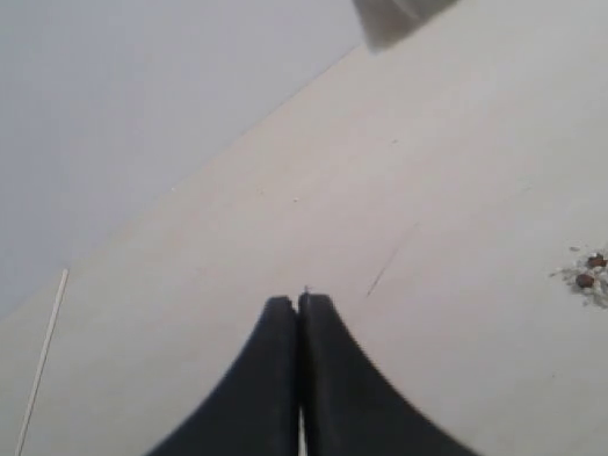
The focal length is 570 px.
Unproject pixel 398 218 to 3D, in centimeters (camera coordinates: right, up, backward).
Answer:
(6.8, 0.7, -41.4)

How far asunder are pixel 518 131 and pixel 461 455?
1.216 feet

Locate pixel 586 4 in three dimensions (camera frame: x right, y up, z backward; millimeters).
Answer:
(223, 177, -449)

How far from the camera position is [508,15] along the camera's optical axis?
19.88 inches

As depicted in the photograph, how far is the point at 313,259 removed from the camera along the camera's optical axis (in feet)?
1.452

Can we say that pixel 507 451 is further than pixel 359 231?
No

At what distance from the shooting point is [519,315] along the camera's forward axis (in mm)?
308

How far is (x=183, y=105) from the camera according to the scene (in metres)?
0.647

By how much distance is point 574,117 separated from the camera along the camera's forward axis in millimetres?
376

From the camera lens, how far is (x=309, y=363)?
92mm

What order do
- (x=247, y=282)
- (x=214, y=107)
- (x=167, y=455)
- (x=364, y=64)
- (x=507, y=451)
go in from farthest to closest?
(x=214, y=107) → (x=364, y=64) → (x=247, y=282) → (x=507, y=451) → (x=167, y=455)

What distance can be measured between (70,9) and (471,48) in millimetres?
393

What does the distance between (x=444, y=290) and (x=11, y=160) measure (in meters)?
0.513

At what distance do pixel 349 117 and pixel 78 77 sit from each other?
29.5 cm

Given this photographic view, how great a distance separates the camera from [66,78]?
1.957 feet

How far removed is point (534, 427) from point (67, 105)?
547mm

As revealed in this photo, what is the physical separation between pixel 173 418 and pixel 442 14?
459 mm

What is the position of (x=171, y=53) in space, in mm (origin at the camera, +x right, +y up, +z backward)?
(-145, 190, -609)

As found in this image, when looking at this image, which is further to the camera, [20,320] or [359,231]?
[20,320]

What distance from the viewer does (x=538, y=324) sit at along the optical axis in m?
0.298

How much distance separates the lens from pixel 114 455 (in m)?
0.435

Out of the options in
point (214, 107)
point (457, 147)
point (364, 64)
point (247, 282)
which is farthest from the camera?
point (214, 107)

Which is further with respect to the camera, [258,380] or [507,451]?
[507,451]
